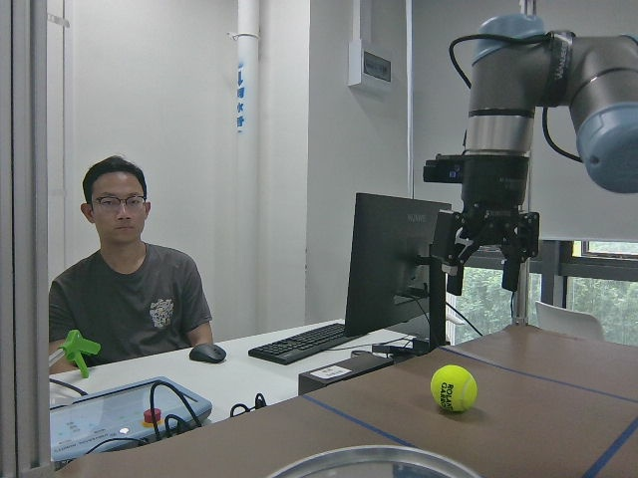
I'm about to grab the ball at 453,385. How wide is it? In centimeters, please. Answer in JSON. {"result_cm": 6.7}
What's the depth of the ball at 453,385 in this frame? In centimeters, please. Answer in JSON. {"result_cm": 69.0}
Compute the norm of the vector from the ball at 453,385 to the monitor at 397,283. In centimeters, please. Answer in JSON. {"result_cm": 47.2}
